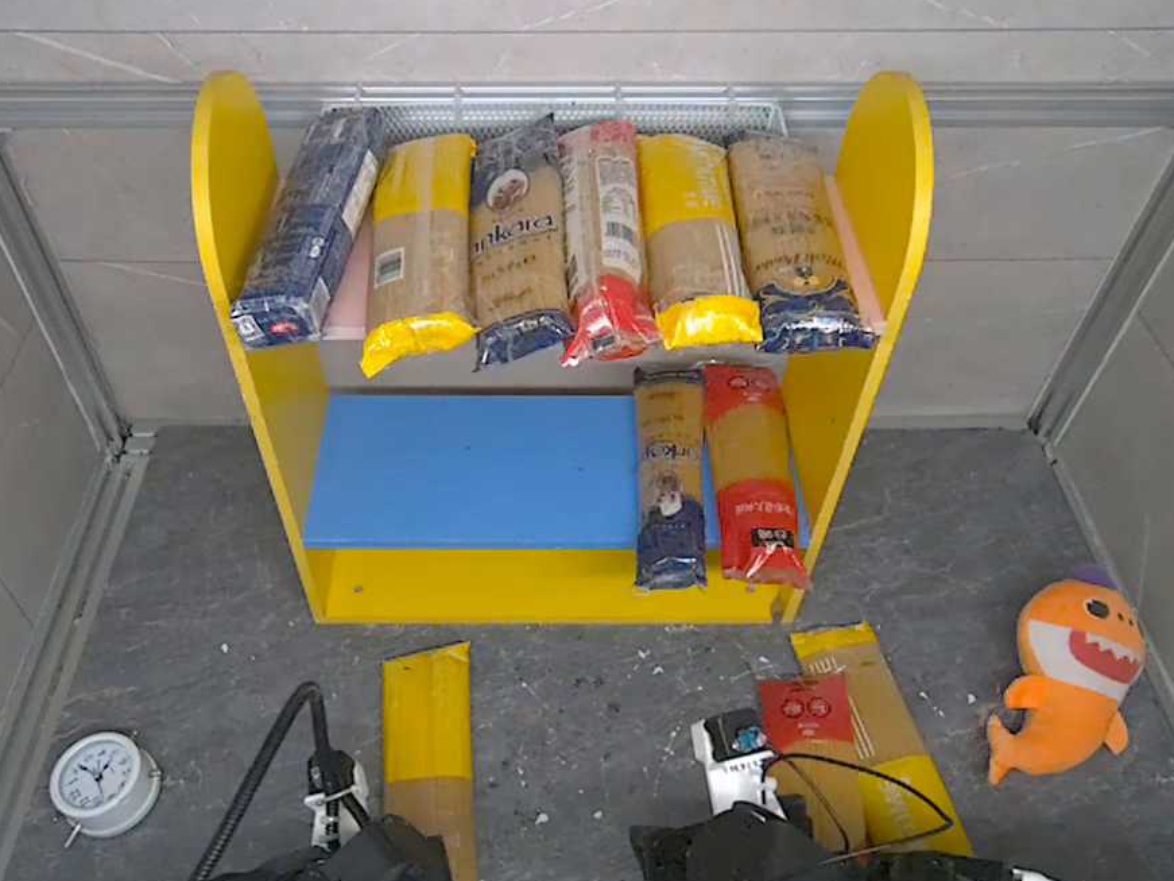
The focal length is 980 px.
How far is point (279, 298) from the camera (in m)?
0.687
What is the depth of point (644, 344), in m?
0.685
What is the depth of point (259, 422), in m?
0.813
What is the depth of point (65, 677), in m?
1.022
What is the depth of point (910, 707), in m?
0.975
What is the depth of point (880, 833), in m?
0.889
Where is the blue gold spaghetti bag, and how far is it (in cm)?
(673, 555), 88.1 cm
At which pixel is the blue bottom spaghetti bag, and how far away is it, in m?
(806, 282), 0.711 m
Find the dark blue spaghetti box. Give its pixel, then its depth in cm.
(314, 203), 75.4 cm
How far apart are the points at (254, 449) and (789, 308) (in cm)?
45.3
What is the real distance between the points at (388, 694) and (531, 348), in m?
0.437
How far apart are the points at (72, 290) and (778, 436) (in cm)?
80.3
